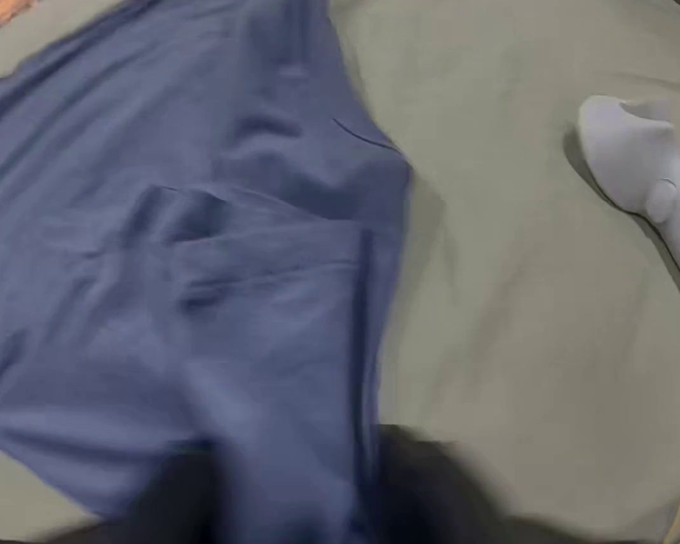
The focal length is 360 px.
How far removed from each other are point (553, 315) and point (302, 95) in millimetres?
168

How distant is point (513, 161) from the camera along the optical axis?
0.522 feet

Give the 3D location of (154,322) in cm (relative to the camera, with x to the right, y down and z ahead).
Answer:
(-6.6, 1.8, 11.6)

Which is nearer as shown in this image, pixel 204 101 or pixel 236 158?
pixel 236 158

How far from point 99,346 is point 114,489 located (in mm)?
53

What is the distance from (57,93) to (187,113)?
0.184 m

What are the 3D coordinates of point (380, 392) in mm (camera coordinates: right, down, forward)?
(14, 41, 119)

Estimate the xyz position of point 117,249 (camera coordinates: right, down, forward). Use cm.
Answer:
(-9.2, -1.0, 13.1)

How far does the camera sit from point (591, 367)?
0.114 meters

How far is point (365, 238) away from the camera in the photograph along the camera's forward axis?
0.142m

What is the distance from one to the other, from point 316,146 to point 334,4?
0.183 m

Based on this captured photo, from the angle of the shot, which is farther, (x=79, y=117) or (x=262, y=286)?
(x=79, y=117)

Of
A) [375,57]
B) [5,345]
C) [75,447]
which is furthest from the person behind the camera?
[375,57]

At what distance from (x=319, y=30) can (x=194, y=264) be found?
0.677 feet

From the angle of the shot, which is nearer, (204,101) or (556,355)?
(556,355)

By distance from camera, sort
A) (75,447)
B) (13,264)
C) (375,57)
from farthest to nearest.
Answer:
(375,57)
(13,264)
(75,447)

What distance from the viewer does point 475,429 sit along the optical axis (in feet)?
0.359

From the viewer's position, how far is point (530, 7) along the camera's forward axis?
9.64 inches

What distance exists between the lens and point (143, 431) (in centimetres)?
9.8

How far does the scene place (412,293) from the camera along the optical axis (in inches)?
5.24

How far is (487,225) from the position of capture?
5.64 inches

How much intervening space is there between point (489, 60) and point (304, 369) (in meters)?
0.221

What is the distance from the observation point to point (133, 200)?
0.139 metres
